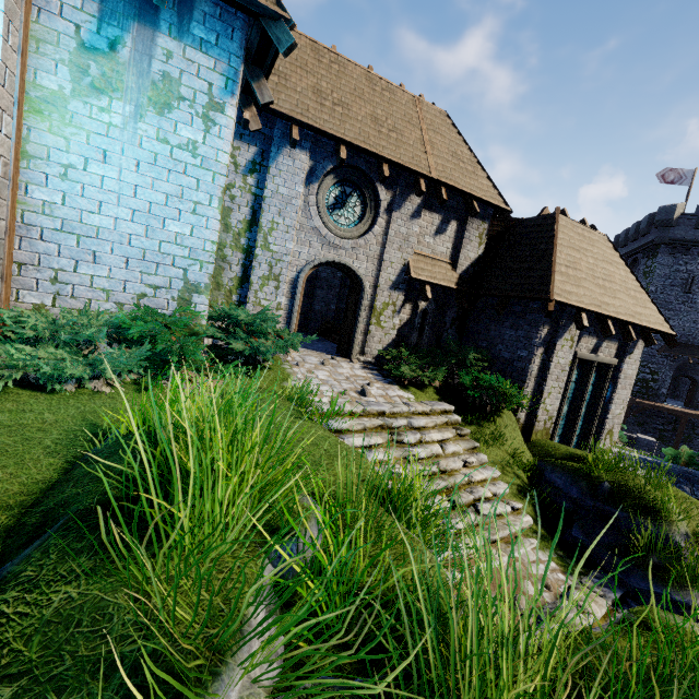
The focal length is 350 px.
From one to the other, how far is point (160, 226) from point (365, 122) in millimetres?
7122

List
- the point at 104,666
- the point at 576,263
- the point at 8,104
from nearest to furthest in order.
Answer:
the point at 104,666 < the point at 8,104 < the point at 576,263

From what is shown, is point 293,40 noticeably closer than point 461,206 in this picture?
Yes

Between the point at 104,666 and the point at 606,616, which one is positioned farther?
the point at 606,616

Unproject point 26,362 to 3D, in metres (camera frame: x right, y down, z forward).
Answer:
(-3.68, 0.14, 3.99)

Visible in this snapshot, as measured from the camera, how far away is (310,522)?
2.32 m

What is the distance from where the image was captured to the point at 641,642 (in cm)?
200

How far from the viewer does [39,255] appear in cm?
525

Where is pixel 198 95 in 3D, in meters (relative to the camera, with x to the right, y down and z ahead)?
(-2.46, -4.14, 5.69)

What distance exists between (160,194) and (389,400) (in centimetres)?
619

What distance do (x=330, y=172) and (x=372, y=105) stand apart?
2.77 meters

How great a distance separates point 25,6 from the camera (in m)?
4.57

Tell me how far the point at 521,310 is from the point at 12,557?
464 inches

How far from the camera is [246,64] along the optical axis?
6.90m

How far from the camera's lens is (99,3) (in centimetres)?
499

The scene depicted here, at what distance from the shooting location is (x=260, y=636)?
4.91 feet

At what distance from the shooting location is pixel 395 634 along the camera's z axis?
5.65ft

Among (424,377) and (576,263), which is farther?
(576,263)

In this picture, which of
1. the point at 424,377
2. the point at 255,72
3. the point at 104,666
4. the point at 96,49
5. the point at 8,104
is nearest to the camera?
the point at 104,666

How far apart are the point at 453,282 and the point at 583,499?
718 cm

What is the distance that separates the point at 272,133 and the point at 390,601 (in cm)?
1012

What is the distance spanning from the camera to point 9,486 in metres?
2.42

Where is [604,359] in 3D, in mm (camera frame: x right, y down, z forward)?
(8562, 348, 11734)
